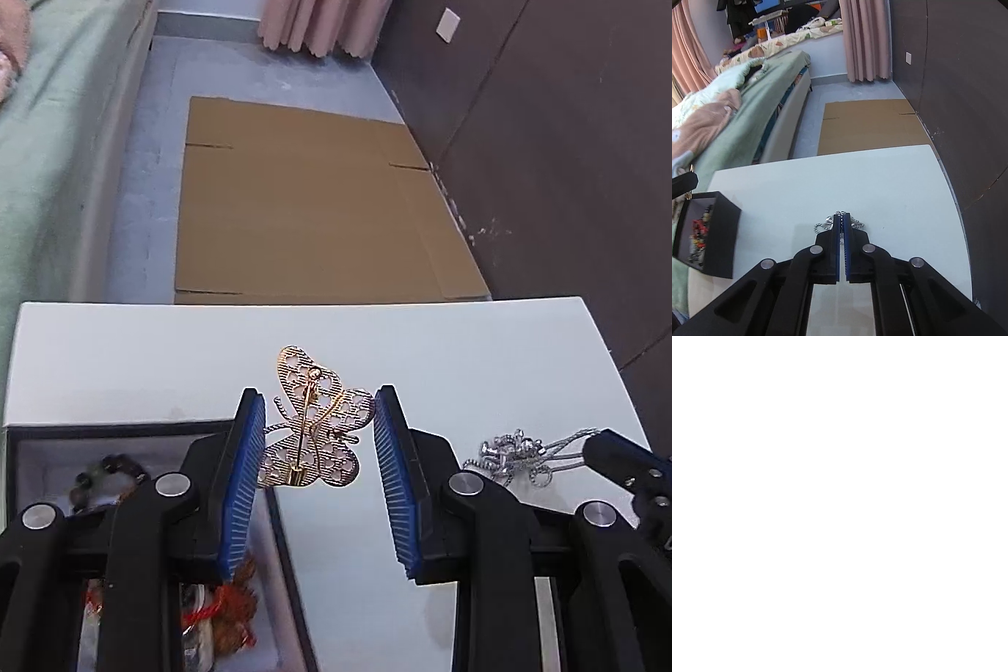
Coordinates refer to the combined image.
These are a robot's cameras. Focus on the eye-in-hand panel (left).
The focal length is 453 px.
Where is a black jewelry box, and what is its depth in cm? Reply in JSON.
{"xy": [162, 440], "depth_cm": 16.9}
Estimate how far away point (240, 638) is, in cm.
13.9
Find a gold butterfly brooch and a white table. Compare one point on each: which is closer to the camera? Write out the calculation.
Gold butterfly brooch: at (313, 430), depth ~ 13.8 cm
White table: at (461, 345), depth ~ 30.3 cm
Comparison: 13.8 < 30.3
Closer to the camera: gold butterfly brooch
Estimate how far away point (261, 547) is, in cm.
16.3
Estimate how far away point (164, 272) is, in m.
0.824
